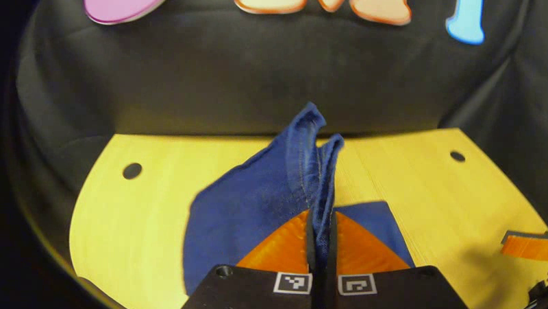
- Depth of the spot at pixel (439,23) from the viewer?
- 10.0 inches
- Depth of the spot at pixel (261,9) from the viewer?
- 10.8 inches
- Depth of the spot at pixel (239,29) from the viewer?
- 11.9 inches
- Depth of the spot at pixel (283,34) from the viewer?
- 12.3 inches
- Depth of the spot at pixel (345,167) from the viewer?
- 17.8 inches
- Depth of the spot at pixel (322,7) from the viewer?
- 10.6 inches
